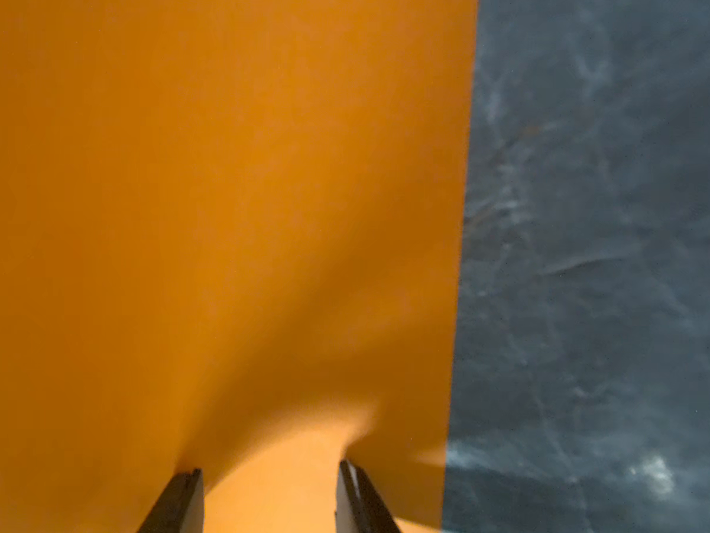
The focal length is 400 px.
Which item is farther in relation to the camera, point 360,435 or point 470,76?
point 360,435

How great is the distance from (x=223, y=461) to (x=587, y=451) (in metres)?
0.075

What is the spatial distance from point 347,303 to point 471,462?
1.57 inches

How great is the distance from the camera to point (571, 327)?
0.249ft

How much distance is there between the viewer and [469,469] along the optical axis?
0.290 ft

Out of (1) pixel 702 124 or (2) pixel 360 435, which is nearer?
(1) pixel 702 124

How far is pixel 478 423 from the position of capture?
8.5cm

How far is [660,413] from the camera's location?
7.6 cm

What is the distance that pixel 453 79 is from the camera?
69 mm

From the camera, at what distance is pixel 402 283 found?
3.13 inches

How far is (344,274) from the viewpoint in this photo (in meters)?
0.080

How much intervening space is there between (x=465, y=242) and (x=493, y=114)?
0.77 inches

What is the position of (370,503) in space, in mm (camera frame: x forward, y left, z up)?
(86, -3, -47)

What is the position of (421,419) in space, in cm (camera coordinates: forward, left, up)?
(8.7, -1.3, -3.0)

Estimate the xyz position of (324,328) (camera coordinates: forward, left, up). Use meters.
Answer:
(0.084, 0.007, -0.012)

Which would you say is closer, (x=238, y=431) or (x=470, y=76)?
(x=470, y=76)

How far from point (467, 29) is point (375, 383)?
61mm

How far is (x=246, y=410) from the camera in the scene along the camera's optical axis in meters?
0.090

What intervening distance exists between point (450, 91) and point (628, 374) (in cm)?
5.1

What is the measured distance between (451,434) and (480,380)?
1.4 cm

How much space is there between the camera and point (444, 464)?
0.295 ft
